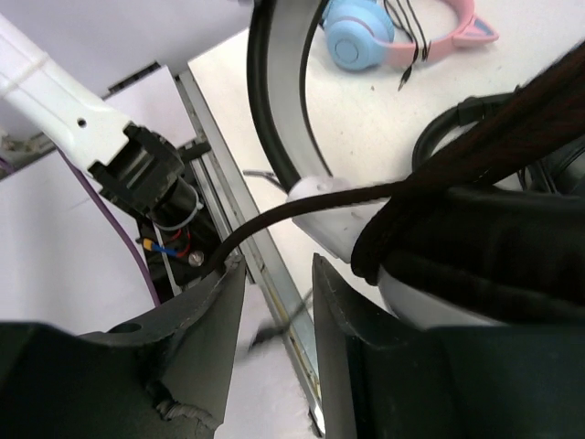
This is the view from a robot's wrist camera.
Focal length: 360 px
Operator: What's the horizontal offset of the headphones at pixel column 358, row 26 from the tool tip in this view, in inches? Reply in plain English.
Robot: In the left-right direction, the headphones at pixel column 358, row 26 is displaced from the claw by 3.3 in to the right.
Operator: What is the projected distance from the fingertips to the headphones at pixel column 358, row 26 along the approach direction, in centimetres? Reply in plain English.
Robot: Along where the gripper points, the separation between its tips and the headphones at pixel column 358, row 26 is 37.5 cm.
